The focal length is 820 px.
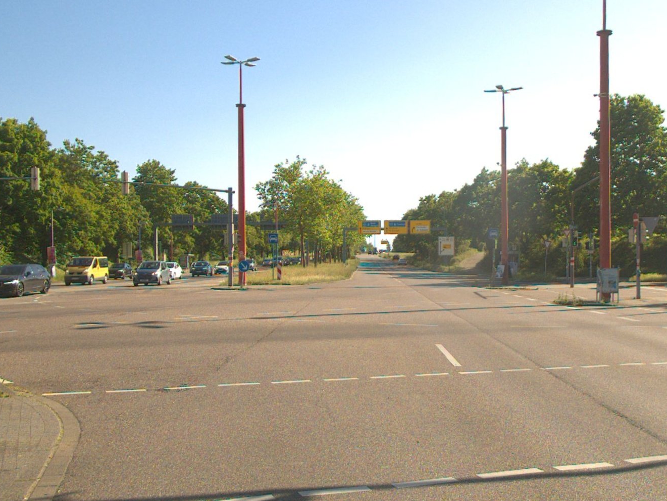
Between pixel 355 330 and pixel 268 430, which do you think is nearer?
pixel 268 430

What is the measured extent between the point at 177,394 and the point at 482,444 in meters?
4.12

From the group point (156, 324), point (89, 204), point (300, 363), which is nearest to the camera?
point (300, 363)

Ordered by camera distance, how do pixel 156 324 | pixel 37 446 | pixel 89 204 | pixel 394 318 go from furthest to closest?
1. pixel 89 204
2. pixel 394 318
3. pixel 156 324
4. pixel 37 446

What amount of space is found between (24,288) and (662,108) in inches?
1969

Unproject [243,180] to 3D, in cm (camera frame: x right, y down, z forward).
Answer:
(-528, -394, 4820)

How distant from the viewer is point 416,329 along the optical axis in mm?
18459

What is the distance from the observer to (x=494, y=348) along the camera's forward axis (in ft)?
48.1

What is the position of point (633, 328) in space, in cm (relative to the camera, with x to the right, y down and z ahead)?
(702, 173, 1876)

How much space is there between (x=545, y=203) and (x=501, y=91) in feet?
69.5

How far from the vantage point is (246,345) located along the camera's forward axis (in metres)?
14.9

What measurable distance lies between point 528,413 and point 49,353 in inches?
337

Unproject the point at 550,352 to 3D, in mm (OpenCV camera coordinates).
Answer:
(3787, 1698, 14078)

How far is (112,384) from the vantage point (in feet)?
34.7

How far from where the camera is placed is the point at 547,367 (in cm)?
1216

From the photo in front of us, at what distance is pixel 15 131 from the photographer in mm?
64747

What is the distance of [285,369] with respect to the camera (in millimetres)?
11818

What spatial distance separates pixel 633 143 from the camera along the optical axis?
64.7 m

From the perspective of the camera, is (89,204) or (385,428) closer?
(385,428)

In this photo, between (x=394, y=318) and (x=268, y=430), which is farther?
(x=394, y=318)

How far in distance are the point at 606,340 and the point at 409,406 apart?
8470 millimetres

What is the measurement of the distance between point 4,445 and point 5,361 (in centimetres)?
609

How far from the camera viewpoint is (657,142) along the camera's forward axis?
203 feet
